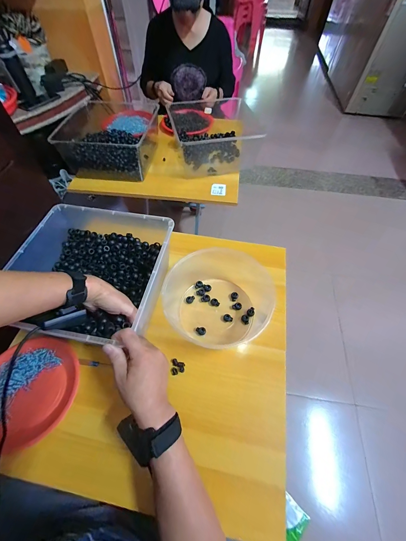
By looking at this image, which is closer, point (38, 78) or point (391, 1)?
point (38, 78)

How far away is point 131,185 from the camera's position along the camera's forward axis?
840mm

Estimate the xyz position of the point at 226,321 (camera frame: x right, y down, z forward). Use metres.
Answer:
(0.055, 0.118, 0.548)

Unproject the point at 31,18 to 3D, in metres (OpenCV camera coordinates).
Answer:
(-0.757, -1.115, 1.040)

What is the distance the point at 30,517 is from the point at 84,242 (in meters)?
0.532

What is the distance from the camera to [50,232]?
56.2cm

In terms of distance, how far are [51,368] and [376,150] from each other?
8.719 feet

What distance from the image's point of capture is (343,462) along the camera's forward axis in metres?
0.838

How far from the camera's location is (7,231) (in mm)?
669

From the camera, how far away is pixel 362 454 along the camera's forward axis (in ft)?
2.602

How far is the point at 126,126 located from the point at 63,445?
1.106 m

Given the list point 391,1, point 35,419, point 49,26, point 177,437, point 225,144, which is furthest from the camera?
point 391,1

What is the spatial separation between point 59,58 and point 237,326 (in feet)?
5.136

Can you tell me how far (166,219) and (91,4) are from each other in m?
1.222

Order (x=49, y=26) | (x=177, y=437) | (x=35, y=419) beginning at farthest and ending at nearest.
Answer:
(x=49, y=26), (x=35, y=419), (x=177, y=437)

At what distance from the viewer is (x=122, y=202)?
3.618 ft

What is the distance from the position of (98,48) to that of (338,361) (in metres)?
1.837

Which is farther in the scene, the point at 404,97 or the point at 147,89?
the point at 404,97

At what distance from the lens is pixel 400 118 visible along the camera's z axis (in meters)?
1.932

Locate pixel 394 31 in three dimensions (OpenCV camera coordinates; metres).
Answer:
(1.246, -1.557, 1.532)

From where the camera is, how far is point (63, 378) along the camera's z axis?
0.478 m

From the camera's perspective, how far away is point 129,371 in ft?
1.145
